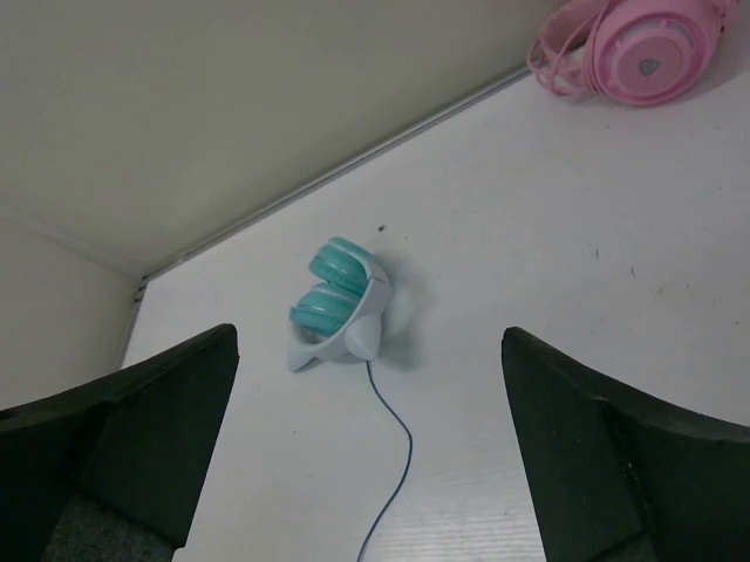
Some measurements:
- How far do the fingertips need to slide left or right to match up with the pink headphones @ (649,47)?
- 24.4 cm to the right
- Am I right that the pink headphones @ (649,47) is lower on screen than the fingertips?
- no
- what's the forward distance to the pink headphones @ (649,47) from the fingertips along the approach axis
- 34.7 cm
